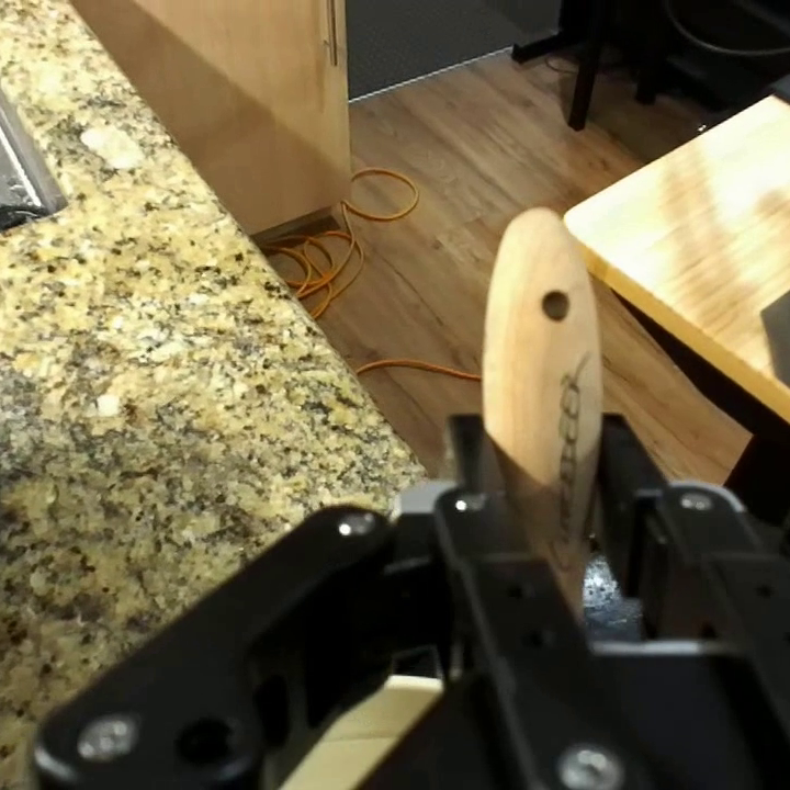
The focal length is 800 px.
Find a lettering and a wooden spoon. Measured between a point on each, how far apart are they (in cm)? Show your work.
Lettering: pixel (572, 432), depth: about 15.0 cm
Wooden spoon: pixel (530, 351), depth: about 14.7 cm
Gap across the image: about 1.7 cm
Depth gap = 15.0 - 14.7 = 0.3 cm
Distance = sqrt(gap across the image^2 + depth gap^2) = sqrt(1.7^2 + 0.3^2) = 1.7 cm
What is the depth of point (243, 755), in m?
0.084
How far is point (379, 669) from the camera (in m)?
0.123
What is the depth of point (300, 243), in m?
1.798
